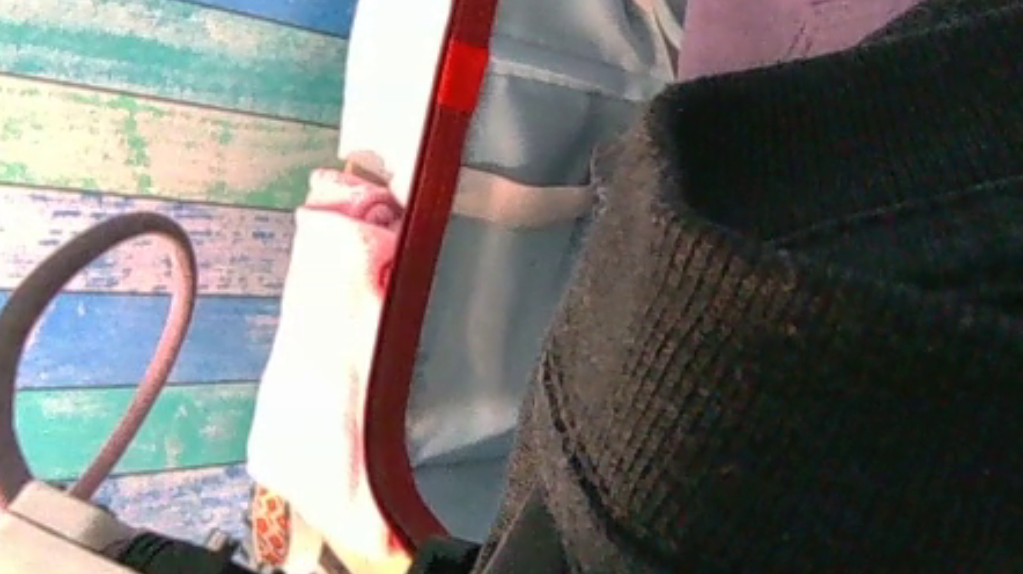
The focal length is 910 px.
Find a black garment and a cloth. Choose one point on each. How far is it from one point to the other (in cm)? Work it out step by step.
Black garment: pixel (952, 420), depth ~ 5.9 cm
Cloth: pixel (304, 447), depth ~ 65.1 cm
Offset across the image ~ 31.1 cm
Depth offset = 65.1 - 5.9 = 59.2 cm
Distance = sqrt(offset across the image**2 + depth offset**2) = sqrt(31.1**2 + 59.2**2) = 66.9 cm
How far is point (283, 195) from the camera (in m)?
0.807
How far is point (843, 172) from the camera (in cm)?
8.5
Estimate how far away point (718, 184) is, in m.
0.086
